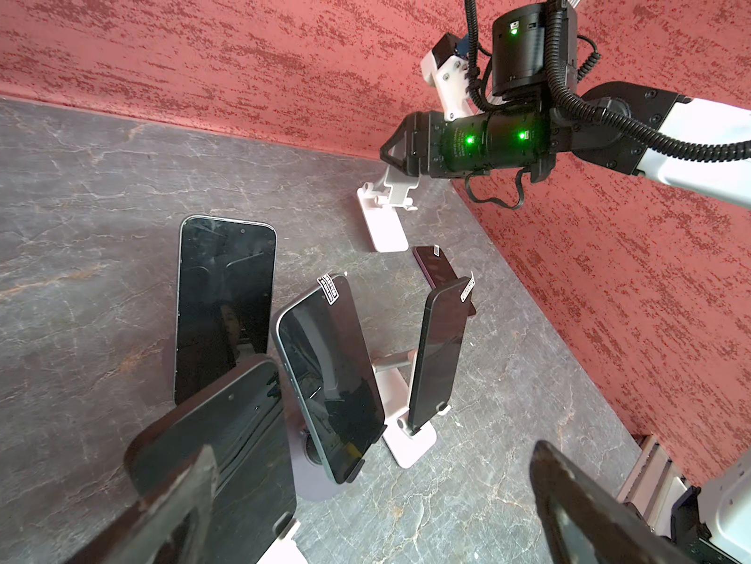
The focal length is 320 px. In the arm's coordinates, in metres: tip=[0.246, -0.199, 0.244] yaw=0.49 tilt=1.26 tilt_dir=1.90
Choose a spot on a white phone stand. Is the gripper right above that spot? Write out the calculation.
White phone stand: at (409, 447)
Where the gripper would land: (254, 535)
Offset right in the picture ≈ 0.167 m
Offset up in the picture ≈ 0.090 m
Picture right, in the arm's axes = (cos(yaw), sin(yaw)) = (cos(0.49), sin(0.49)) = (0.882, 0.471)
Picture up, in the arm's axes = (-sin(yaw), cos(yaw)) = (-0.471, 0.882)
Move = offset right · picture right + offset up · picture up = 0.167 · (0.882, 0.471) + 0.090 · (-0.471, 0.882) = (0.105, 0.158) m
Target = tip + move = (0.246, -0.199) + (0.105, 0.158) = (0.351, -0.041) m
Distance to move = √(0.105² + 0.158²) = 0.190 m
Lined up (within 0.02 m)? 0.190 ≥ 0.02, so no
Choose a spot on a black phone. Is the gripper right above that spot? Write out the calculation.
Black phone: at (447, 308)
Where the gripper would land: (254, 535)
Offset right in the picture ≈ 0.120 m
Offset up in the picture ≈ 0.155 m
Picture right, in the arm's axes = (cos(yaw), sin(yaw)) = (cos(0.49), sin(0.49)) = (0.882, 0.471)
Picture up, in the arm's axes = (-sin(yaw), cos(yaw)) = (-0.471, 0.882)
Move = offset right · picture right + offset up · picture up = 0.120 · (0.882, 0.471) + 0.155 · (-0.471, 0.882) = (0.033, 0.193) m
Target = tip + move = (0.246, -0.199) + (0.033, 0.193) = (0.279, -0.006) m
Distance to move = √(0.033² + 0.193²) = 0.196 m
Lined up (within 0.02 m)? 0.196 ≥ 0.02, so no
